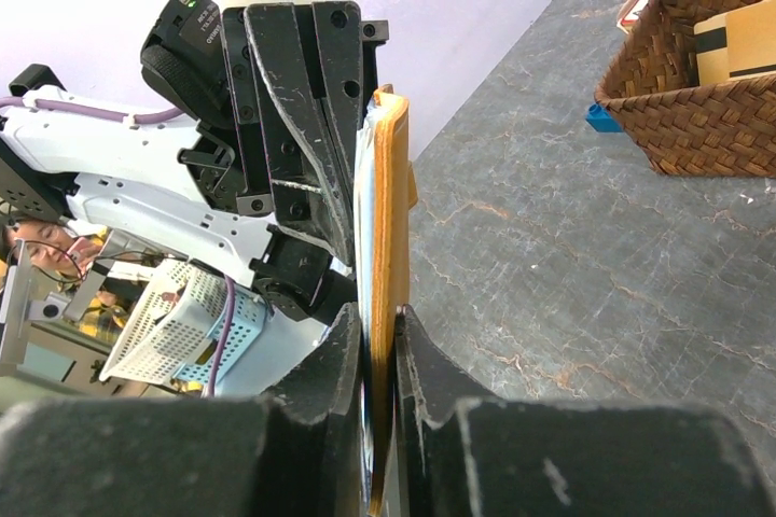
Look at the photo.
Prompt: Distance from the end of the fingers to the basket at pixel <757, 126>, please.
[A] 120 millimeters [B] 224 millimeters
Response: B

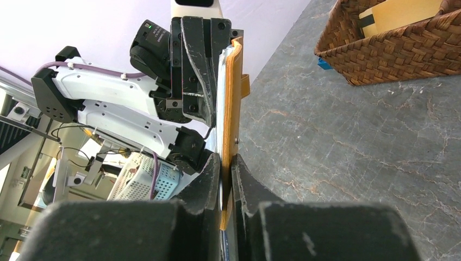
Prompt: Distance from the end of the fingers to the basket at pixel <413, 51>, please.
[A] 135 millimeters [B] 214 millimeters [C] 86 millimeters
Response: B

